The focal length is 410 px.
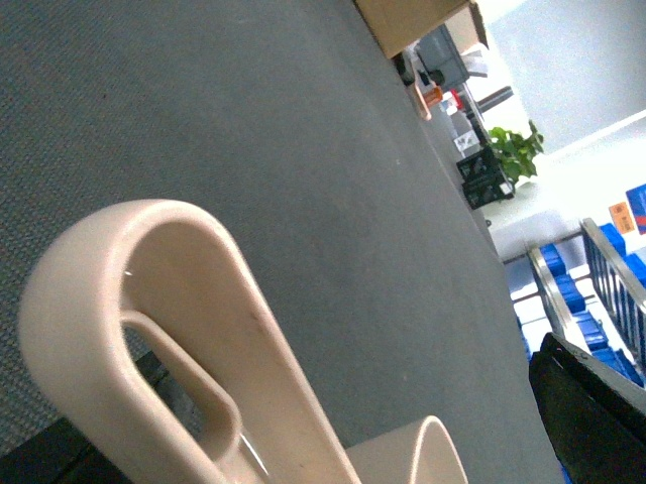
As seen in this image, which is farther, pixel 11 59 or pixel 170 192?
pixel 170 192

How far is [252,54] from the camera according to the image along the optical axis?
35.1 cm

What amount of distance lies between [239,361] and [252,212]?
6.86 inches

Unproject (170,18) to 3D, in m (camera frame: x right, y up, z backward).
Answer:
(-0.106, 0.152, -0.262)

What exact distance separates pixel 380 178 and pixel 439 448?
1.235ft

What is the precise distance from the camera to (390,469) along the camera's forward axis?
0.485 ft

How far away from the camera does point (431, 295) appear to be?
1.664 ft

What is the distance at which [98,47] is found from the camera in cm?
19.7

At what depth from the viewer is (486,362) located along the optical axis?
60.7 cm

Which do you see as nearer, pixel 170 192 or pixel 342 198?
pixel 170 192

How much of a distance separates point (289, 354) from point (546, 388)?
0.06 metres

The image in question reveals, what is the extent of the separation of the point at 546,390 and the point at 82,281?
9.7 centimetres

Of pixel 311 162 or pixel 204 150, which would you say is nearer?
pixel 204 150

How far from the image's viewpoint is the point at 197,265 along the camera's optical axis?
7.5 cm

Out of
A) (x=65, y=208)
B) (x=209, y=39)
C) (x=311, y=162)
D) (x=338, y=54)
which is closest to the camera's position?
(x=65, y=208)

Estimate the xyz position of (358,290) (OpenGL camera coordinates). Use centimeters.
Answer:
(2.1, -3.3, -33.6)

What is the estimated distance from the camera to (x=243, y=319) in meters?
0.08

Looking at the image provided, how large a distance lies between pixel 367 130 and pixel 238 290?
547 millimetres

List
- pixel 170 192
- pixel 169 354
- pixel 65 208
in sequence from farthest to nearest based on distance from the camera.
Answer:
pixel 170 192 > pixel 65 208 > pixel 169 354

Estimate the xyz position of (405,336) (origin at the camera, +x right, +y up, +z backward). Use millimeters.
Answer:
(67, -80, -380)

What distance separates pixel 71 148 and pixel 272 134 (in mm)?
176

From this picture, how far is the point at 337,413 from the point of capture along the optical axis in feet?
0.78

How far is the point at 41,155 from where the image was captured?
15.0cm
